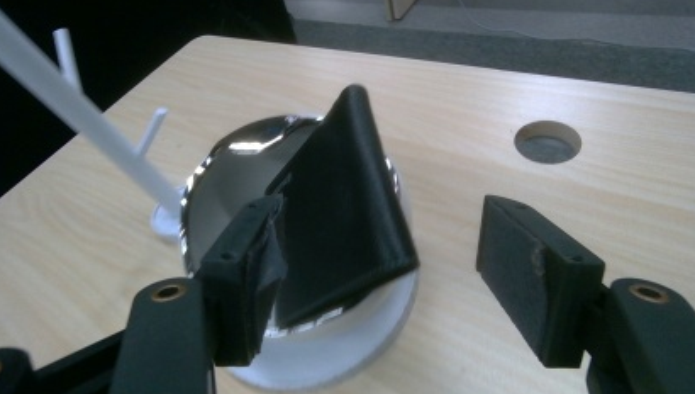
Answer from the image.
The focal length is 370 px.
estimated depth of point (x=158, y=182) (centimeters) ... 31
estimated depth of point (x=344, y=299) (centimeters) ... 17
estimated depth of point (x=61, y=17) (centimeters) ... 84
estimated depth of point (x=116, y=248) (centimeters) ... 35
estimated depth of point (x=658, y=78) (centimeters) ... 119
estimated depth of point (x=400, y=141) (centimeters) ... 35
